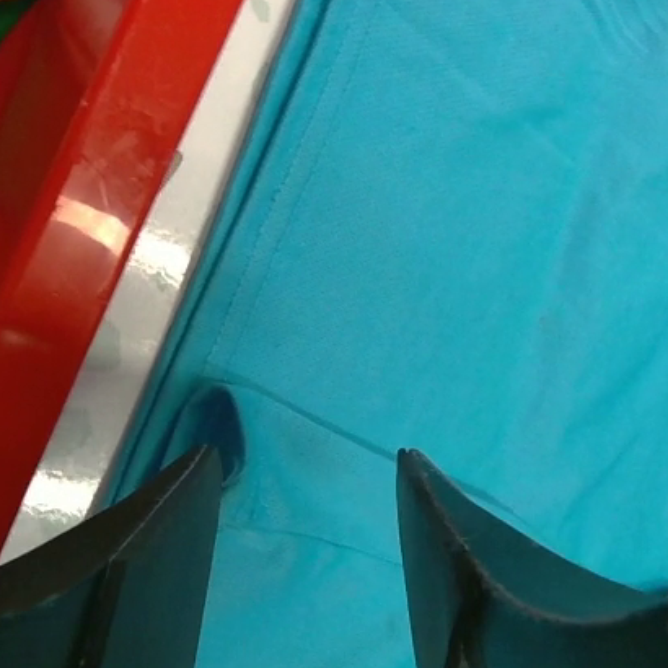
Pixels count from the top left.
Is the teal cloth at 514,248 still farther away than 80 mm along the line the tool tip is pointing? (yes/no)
Yes

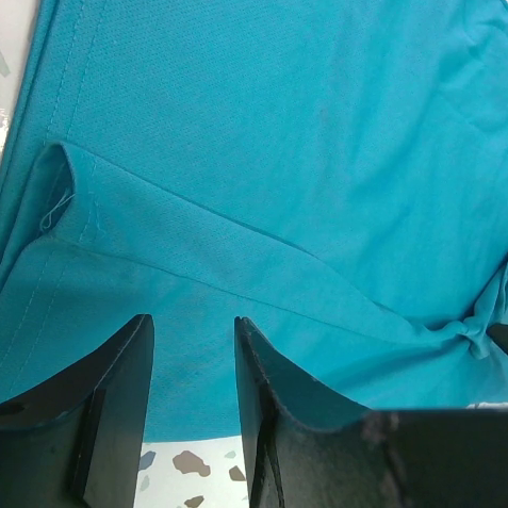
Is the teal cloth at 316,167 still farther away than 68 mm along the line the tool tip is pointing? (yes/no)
Yes

